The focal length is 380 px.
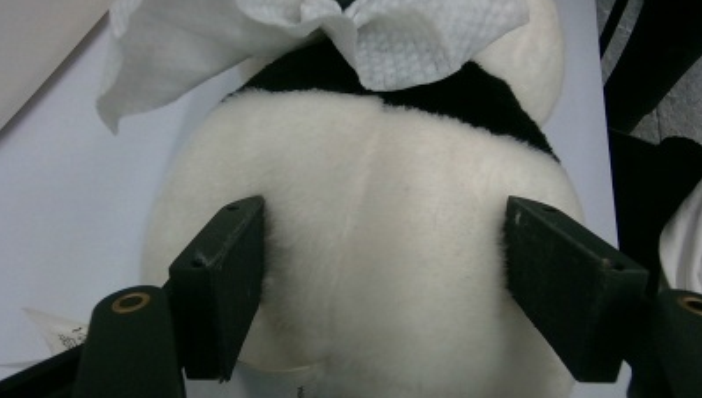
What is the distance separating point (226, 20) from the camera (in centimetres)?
12.0

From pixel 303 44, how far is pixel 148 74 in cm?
5.3

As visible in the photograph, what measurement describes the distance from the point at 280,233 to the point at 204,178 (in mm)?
32

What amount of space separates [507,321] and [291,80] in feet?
0.30

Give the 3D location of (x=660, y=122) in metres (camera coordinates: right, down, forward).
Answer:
(0.808, -0.200, 0.985)

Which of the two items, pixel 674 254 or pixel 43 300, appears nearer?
pixel 43 300

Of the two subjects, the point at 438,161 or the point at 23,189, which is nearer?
the point at 438,161

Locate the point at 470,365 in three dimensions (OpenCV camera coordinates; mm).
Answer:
(29, 40, 92)

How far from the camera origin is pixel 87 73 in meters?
0.25

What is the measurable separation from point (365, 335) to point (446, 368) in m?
0.03

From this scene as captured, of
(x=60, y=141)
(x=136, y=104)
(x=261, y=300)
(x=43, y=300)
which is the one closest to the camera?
(x=261, y=300)

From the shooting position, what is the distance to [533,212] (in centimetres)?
8.7

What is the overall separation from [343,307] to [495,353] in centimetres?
4.4

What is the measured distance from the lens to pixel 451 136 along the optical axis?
0.11 m

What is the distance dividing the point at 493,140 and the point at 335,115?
0.05 metres

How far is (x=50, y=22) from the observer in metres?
0.22

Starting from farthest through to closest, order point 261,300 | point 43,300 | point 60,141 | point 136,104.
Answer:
point 60,141 → point 43,300 → point 136,104 → point 261,300

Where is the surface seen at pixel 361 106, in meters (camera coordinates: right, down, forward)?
(0.003, -0.027, 0.110)

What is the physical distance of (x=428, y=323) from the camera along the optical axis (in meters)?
0.11

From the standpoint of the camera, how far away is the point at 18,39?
21.3cm

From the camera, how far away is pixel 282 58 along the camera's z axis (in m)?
0.13

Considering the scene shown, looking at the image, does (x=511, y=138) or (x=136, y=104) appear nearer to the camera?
(x=511, y=138)

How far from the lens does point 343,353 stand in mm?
107
